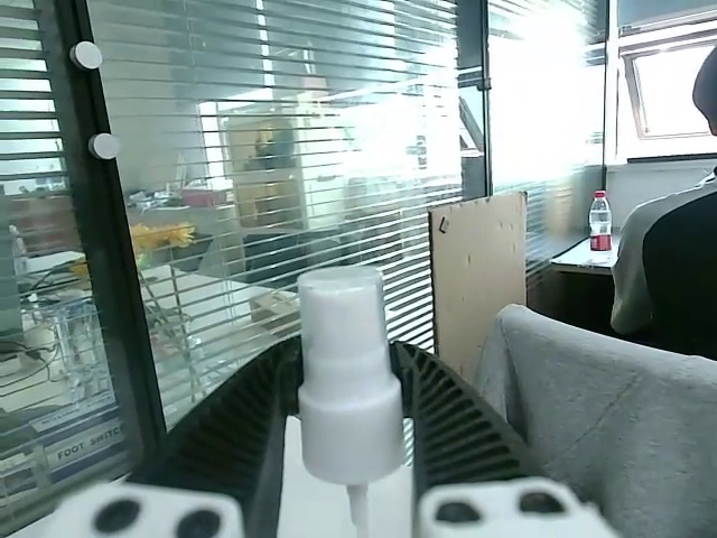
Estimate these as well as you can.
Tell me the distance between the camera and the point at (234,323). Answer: The camera is 71.5 cm from the point at (234,323).
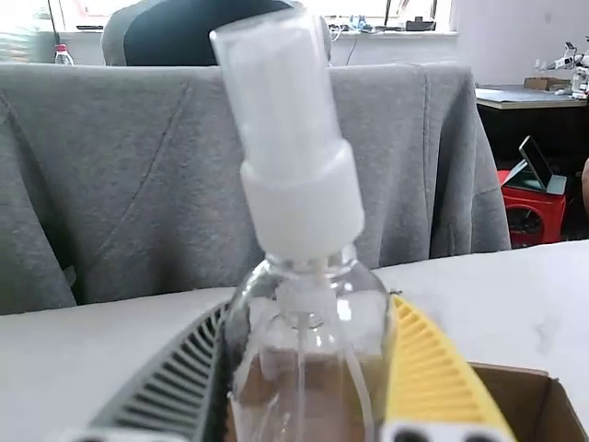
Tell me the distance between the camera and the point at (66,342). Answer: The camera is 32.9 cm from the point at (66,342).
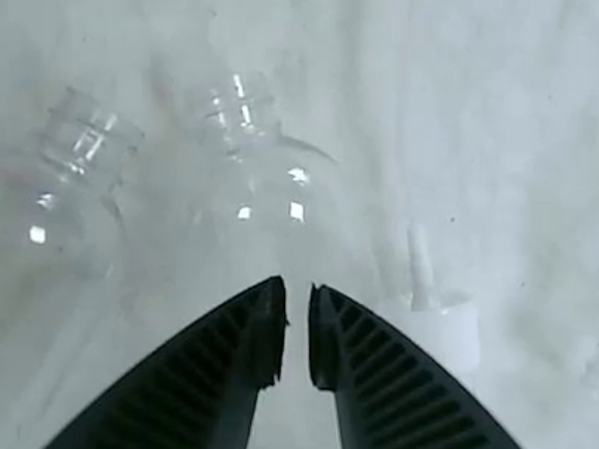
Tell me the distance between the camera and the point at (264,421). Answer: The camera is 17.2 cm from the point at (264,421).
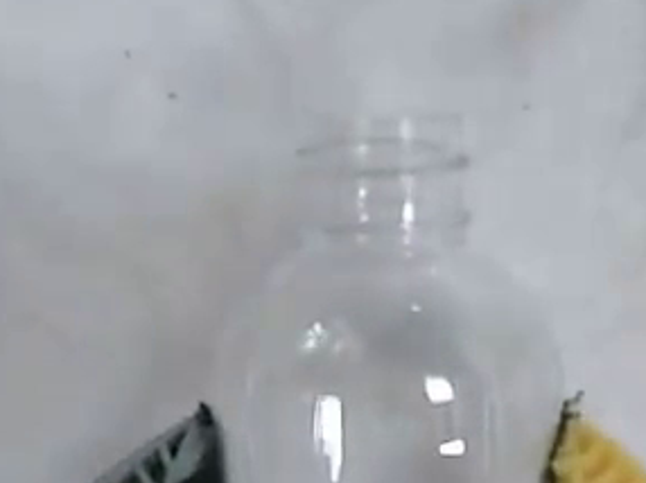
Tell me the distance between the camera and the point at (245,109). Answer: The camera is 12.4 cm from the point at (245,109).
